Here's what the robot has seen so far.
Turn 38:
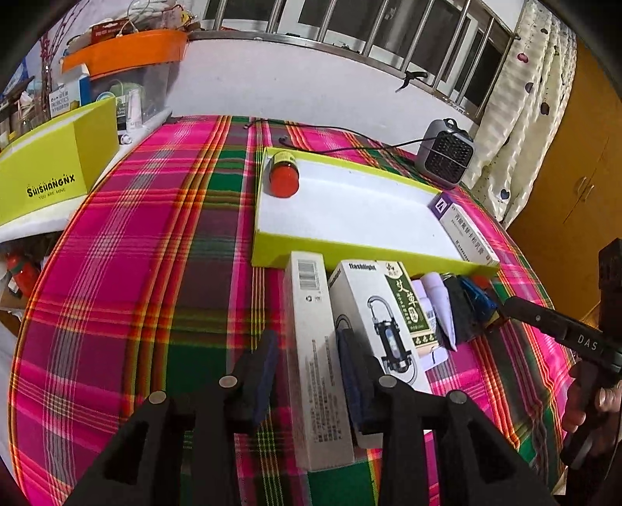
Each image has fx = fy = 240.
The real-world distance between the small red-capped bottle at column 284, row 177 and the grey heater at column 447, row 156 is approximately 37 centimetres.
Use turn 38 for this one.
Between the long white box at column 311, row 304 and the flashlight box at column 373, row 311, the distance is 3 centimetres.
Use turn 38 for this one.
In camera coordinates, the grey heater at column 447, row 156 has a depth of 38 centimetres.
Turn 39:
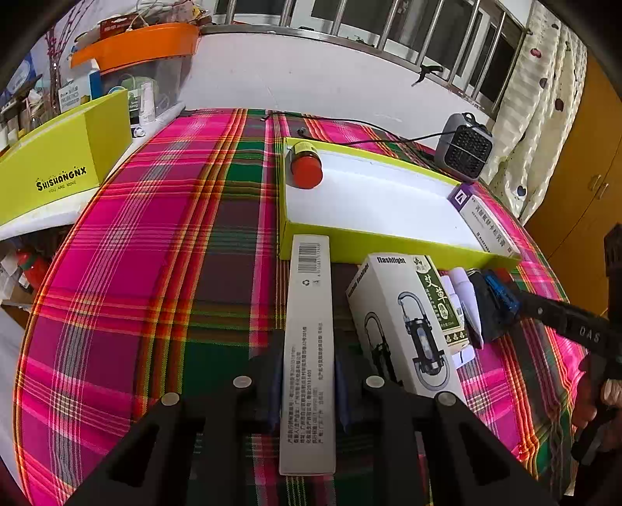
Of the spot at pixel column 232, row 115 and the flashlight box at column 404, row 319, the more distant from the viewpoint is the spot at pixel column 232, row 115.
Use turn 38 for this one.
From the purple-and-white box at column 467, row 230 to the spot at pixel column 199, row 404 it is 32 centimetres.
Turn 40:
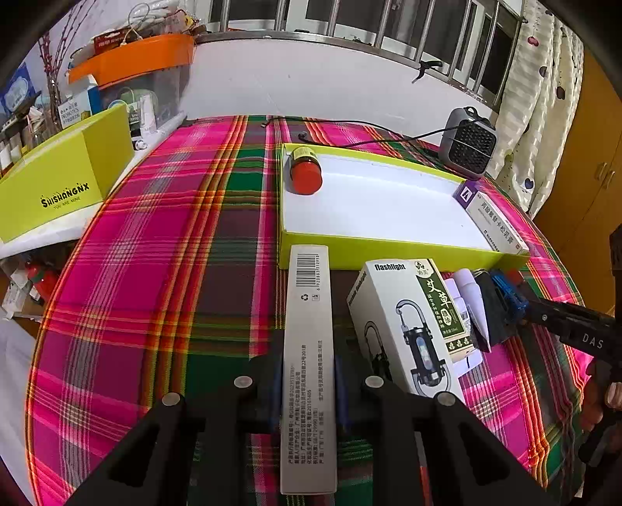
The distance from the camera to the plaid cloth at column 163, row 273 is 15 centimetres.
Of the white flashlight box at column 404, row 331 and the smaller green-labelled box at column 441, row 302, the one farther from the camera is the smaller green-labelled box.
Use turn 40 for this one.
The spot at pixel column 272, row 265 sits 17 centimetres from the camera.
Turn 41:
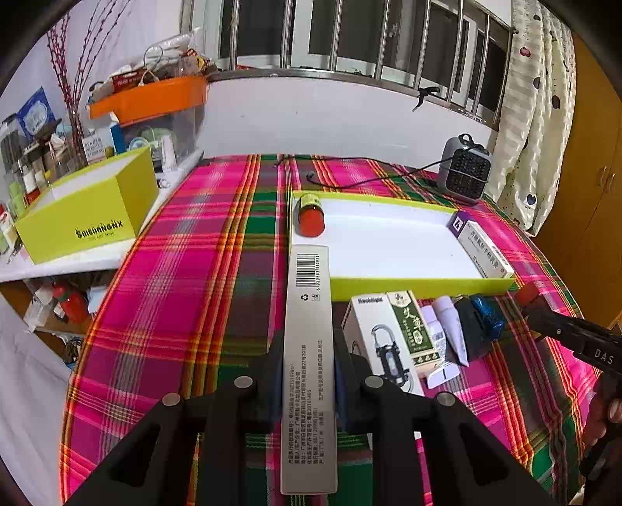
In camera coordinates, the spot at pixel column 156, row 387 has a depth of 14 centimetres.
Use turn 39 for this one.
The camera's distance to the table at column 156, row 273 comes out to 14 centimetres.
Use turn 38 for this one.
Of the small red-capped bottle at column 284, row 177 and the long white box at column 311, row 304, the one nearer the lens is the long white box.
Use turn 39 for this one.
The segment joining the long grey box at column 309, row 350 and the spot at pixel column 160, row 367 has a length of 8 centimetres.
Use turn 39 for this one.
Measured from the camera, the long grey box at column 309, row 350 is 10 centimetres away.
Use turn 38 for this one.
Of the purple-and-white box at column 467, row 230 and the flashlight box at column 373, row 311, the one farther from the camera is the purple-and-white box.
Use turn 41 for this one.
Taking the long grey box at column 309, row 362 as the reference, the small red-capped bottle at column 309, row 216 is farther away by 17 centimetres.
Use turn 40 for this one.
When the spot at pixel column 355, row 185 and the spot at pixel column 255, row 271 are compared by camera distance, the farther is the spot at pixel column 355, row 185.
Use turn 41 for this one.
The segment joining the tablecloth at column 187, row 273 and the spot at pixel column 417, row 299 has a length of 24 centimetres.
